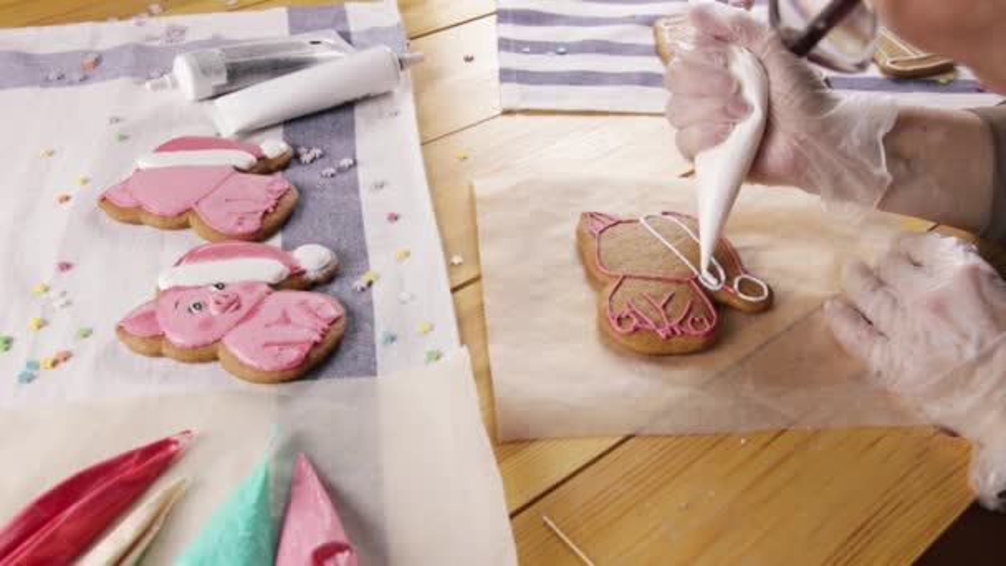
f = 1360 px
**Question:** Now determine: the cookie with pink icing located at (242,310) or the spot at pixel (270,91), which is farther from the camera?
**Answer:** That's the spot at pixel (270,91).

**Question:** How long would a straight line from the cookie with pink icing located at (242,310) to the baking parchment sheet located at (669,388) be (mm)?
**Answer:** Around 216 mm.

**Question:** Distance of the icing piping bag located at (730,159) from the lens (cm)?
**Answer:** About 67.9 cm from the camera.

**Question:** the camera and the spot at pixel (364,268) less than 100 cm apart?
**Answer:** yes

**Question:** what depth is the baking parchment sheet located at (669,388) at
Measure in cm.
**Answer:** Roughly 66.2 cm.

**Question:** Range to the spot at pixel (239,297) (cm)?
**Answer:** Estimated at 68.6 cm.

